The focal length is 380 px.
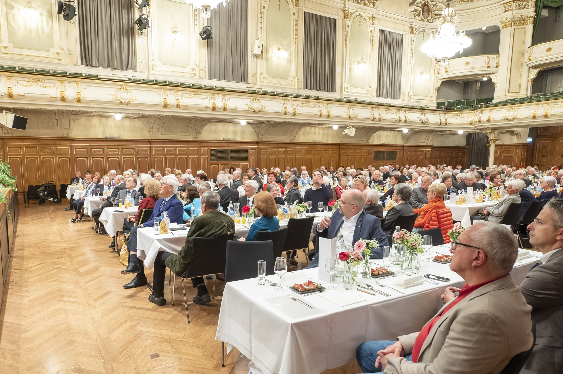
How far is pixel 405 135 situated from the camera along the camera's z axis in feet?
75.5

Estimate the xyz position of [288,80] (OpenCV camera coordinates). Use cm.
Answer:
(13, -457, 1705)

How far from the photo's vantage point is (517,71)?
21869 mm

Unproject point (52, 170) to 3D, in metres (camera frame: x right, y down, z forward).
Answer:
(-8.18, -0.59, 12.51)

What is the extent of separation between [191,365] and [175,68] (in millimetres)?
12989

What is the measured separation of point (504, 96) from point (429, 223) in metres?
20.0

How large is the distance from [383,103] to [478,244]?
1940 centimetres

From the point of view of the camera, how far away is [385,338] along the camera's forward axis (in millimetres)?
2584

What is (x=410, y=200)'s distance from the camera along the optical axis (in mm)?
6006

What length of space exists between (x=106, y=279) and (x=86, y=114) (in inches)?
403

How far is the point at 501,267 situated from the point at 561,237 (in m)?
0.87

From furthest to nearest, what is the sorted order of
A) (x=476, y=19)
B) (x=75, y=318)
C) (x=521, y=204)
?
1. (x=476, y=19)
2. (x=521, y=204)
3. (x=75, y=318)

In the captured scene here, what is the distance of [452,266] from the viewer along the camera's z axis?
6.60 feet

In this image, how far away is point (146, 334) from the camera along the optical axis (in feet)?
11.3

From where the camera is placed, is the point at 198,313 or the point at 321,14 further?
the point at 321,14

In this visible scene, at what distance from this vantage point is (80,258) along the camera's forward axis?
580 cm

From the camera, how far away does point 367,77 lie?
789 inches

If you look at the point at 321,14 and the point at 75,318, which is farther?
the point at 321,14

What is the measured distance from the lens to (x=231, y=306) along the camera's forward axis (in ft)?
8.80

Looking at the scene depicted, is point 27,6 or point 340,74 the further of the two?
point 340,74

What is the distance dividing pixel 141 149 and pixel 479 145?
19.9 metres

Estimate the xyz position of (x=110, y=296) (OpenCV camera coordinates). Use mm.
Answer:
(-2111, 1346, 4314)

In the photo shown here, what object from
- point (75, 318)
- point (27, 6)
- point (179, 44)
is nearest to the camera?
point (75, 318)
